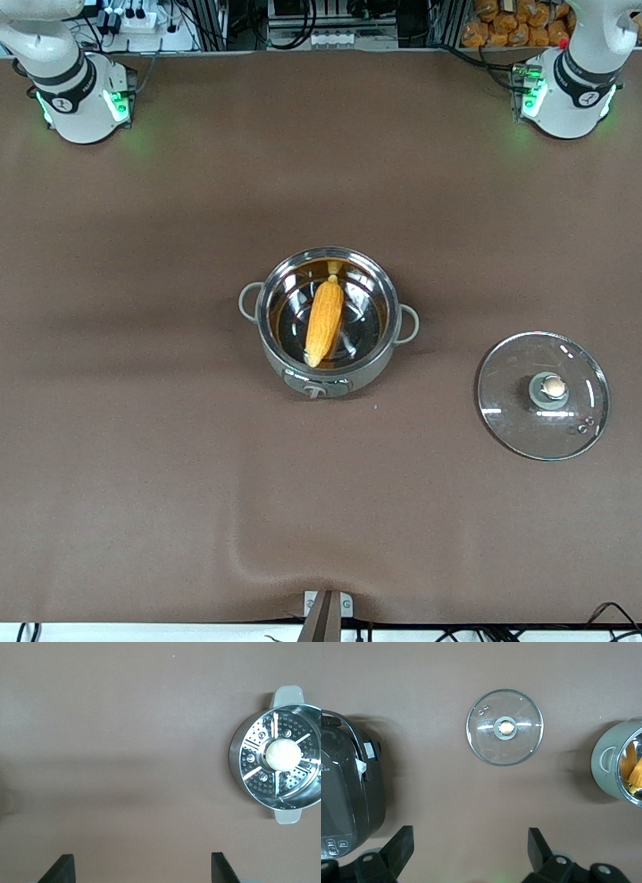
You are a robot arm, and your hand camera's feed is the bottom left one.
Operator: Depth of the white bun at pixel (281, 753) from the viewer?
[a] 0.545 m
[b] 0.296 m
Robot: [a] 0.545 m
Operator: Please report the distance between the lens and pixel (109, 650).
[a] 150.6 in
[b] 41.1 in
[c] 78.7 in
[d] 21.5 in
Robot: [d] 21.5 in
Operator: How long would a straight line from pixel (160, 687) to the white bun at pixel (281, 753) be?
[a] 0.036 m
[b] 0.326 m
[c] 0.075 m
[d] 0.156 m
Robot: [b] 0.326 m
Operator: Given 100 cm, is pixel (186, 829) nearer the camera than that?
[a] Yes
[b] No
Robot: [a] Yes
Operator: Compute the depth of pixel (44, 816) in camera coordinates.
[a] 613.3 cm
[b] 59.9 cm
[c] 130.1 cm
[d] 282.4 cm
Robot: [b] 59.9 cm
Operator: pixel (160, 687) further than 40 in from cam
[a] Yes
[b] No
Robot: [b] No
